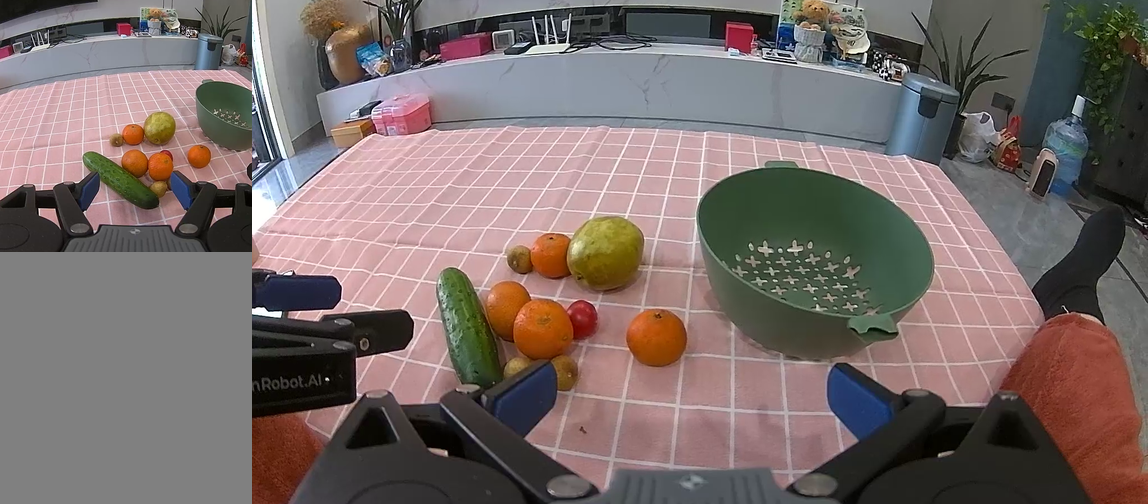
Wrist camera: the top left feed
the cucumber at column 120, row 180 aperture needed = 4cm
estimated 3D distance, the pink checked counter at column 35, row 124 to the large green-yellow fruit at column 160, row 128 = 31cm
